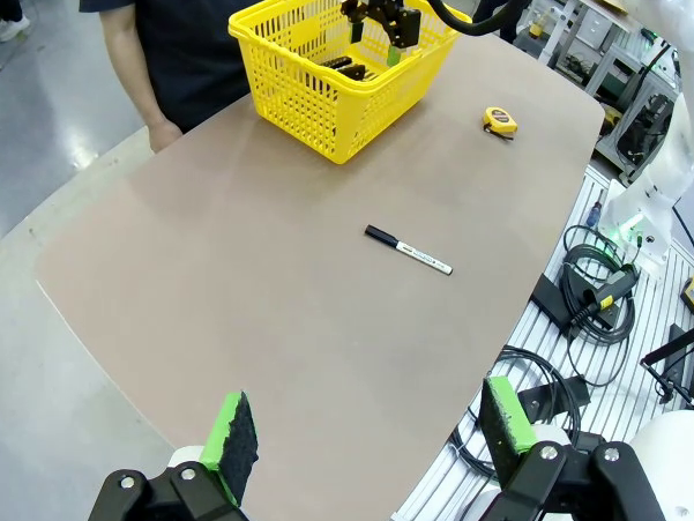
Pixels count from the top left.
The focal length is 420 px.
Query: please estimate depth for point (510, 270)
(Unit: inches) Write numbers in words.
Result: Twenty-four inches
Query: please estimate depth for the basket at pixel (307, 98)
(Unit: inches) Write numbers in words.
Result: Twenty-two inches
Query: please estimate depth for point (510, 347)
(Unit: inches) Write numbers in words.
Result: Twenty-seven inches
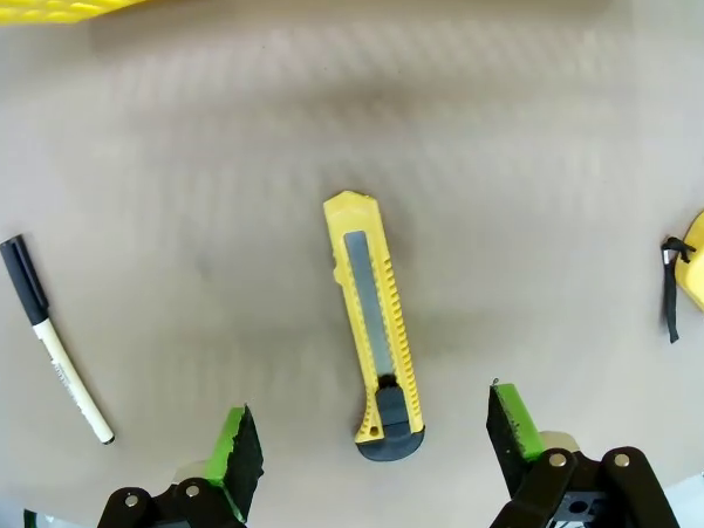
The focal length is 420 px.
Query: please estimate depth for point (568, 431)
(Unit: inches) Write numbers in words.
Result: Nine inches
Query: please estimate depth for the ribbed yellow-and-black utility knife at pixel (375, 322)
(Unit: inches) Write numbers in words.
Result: Seven inches
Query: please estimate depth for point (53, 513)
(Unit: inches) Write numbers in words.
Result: Ten inches
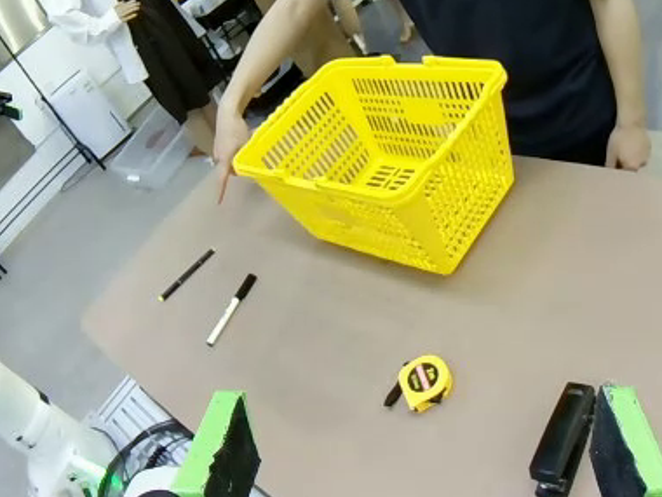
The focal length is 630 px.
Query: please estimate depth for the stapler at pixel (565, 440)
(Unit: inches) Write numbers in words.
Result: Twenty-two inches
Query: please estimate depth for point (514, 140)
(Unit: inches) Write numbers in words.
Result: Forty inches
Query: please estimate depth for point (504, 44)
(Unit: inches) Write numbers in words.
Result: Thirty-five inches
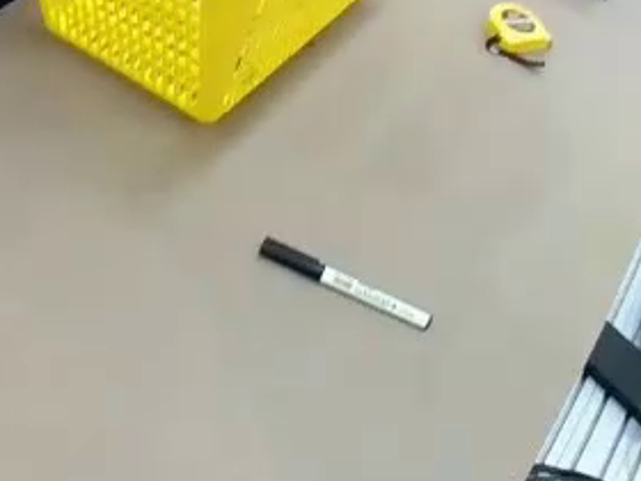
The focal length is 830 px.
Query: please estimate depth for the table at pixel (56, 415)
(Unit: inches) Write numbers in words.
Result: Twenty inches
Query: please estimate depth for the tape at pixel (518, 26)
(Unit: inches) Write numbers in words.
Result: Thirty-three inches
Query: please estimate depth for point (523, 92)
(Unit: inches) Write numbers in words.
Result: Thirty-one inches
